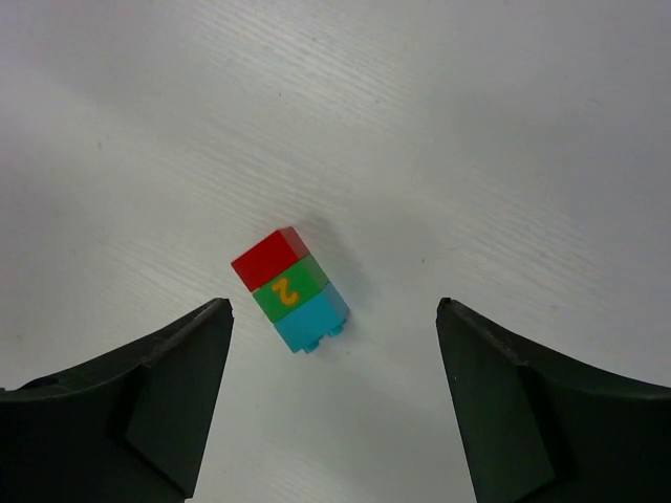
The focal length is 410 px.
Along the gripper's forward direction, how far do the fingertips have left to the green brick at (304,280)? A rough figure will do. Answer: 4 centimetres from the fingertips.
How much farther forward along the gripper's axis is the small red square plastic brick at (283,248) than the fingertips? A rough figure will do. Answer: 5 centimetres in the pointing direction.
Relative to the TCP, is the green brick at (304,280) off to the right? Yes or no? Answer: no
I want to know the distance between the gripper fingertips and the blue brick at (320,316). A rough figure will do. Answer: About 6 centimetres.
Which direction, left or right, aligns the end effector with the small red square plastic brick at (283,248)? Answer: Left.
